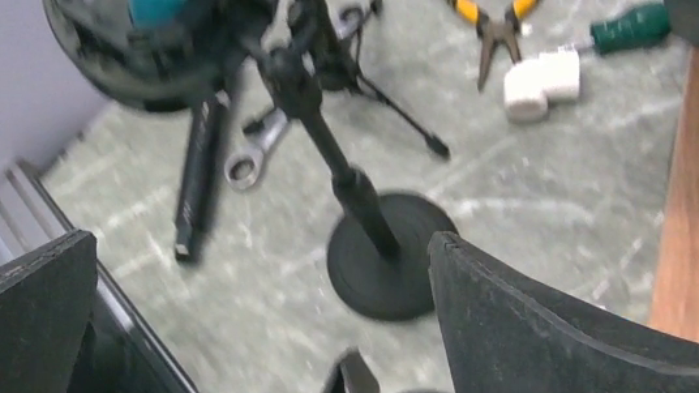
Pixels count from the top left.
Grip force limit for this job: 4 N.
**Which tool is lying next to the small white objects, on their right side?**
A green-handled screwdriver is lying next to the white objects.

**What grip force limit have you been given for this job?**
4 N

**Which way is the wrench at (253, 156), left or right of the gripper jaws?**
left

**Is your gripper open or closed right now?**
The gripper is open.

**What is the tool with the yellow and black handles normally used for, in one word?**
Gripping

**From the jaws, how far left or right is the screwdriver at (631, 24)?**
right 28.9cm

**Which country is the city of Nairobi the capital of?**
Nairobi is the capital of Kenya.

